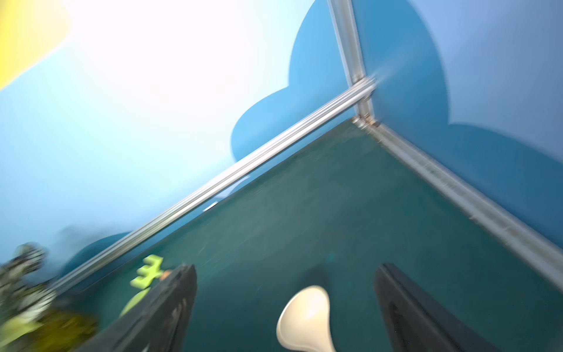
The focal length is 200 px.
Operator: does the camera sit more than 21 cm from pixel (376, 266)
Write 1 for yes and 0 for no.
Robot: 1
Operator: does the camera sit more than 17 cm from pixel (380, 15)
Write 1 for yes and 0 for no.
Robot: 1
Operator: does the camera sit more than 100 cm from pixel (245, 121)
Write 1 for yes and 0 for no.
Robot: 0
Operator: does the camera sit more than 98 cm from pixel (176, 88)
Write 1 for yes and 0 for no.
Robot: 0
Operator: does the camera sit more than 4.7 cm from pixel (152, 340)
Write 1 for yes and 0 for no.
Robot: 1
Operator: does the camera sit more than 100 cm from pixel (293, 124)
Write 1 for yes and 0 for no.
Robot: 0
